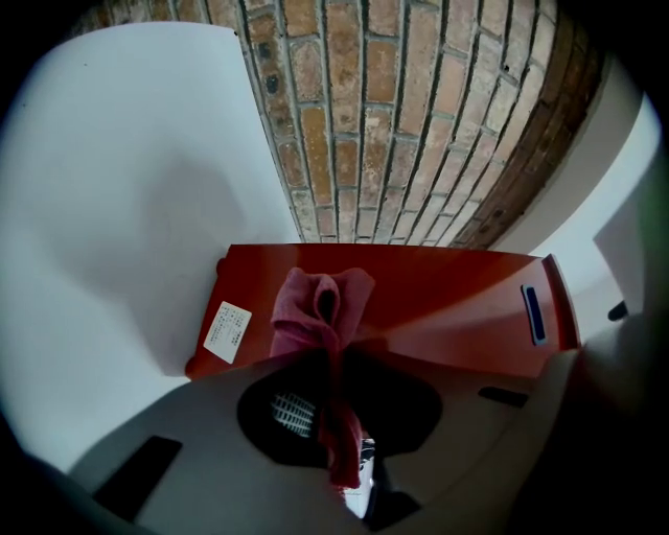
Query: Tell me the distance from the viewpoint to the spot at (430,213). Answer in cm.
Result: The camera is 39.4 cm from the spot at (430,213).
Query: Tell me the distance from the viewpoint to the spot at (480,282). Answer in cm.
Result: The camera is 13.9 cm from the spot at (480,282).
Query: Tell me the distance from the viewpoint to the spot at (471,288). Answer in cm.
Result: The camera is 13.7 cm from the spot at (471,288).
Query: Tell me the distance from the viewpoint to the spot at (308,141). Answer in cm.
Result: The camera is 26.0 cm from the spot at (308,141).
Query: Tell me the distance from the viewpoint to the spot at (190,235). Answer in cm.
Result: The camera is 14.1 cm from the spot at (190,235).
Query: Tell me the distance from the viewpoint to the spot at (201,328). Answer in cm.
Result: The camera is 13.2 cm from the spot at (201,328).
